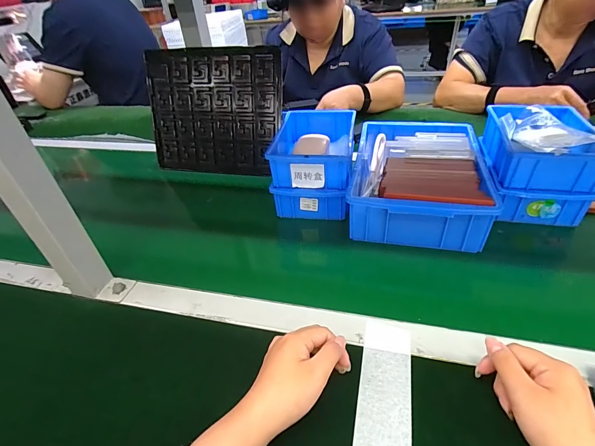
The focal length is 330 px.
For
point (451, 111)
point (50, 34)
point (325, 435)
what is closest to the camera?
point (325, 435)

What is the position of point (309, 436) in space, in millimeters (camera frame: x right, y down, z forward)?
(11, 195, 302)

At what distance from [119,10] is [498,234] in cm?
146.4

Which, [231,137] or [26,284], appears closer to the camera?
[26,284]

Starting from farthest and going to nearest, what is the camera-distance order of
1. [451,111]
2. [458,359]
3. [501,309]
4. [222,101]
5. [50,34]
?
[50,34], [451,111], [222,101], [501,309], [458,359]

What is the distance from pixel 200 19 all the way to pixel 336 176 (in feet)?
1.399

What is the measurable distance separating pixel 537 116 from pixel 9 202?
767 millimetres

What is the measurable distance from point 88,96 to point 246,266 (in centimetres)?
124.1

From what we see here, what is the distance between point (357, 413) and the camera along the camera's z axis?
1.051 ft

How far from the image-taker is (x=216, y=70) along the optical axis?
0.665 metres

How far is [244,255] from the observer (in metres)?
1.012

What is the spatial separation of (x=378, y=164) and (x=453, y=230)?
206 mm

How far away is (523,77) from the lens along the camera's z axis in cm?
91.8

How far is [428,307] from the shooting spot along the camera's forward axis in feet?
1.971

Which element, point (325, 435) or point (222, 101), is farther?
point (222, 101)

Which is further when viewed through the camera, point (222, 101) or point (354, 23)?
point (354, 23)

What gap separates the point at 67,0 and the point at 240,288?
3.716ft

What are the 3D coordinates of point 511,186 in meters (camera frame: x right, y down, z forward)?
(0.318, -0.054, 0.493)

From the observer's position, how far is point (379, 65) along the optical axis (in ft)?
3.287

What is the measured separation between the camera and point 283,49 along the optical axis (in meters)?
1.048

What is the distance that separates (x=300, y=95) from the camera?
1.038 meters

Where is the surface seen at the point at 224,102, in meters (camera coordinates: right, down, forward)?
(-0.151, -0.249, 0.684)

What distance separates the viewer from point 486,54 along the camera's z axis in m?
0.898
